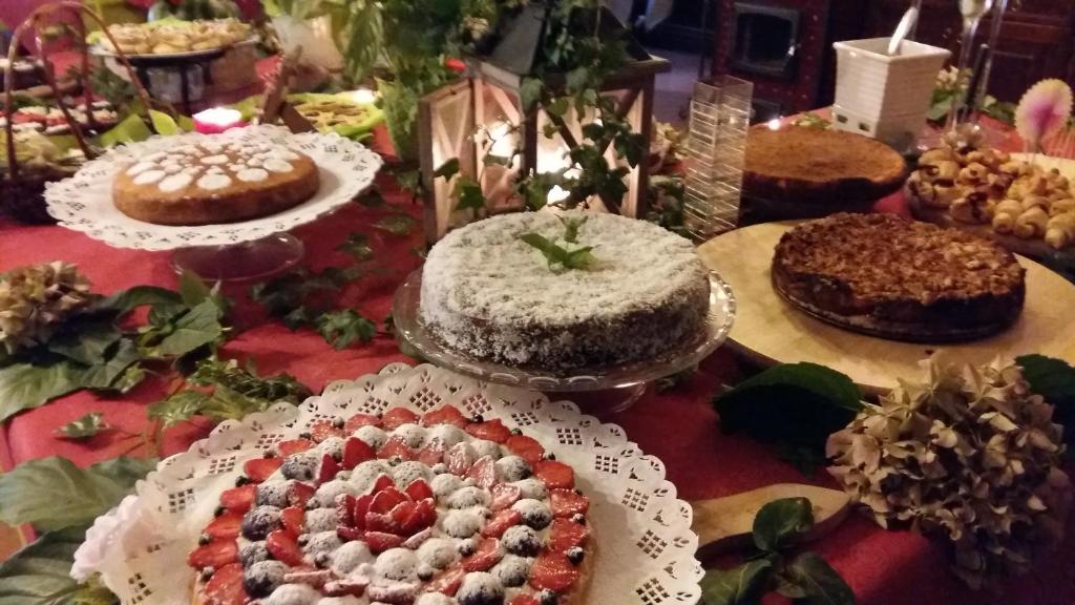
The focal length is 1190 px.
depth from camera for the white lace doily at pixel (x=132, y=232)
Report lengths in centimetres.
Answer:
Roughly 123.9 cm from the viewpoint.
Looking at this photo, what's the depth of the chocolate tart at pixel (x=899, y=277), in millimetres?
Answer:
1207 mm.
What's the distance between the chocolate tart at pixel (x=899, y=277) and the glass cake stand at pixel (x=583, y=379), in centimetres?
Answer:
39.6 cm or so.
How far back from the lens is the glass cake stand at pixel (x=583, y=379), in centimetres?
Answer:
Somewhere near 100.5 cm.
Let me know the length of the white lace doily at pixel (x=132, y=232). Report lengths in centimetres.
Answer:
Roughly 37.8 cm.
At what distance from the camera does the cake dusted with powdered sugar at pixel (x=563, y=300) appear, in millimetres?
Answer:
Depth: 1037 mm.
